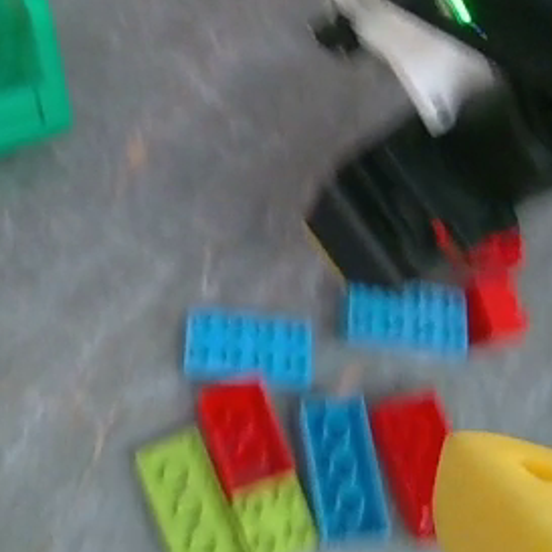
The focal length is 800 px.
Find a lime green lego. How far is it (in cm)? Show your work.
Pixel: (174, 472)
Edge pixels: (157, 523), (223, 496)
Span in the image = √((223 - 157)² + (523 - 496)²) = 71 px
True span ≈ 3.3 cm
Distance from the camera = focal length × true span / span in the image = 800 × 3.3 / 71 = 37.2 cm
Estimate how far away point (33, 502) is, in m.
0.367
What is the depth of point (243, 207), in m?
0.452
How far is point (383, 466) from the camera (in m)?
0.388
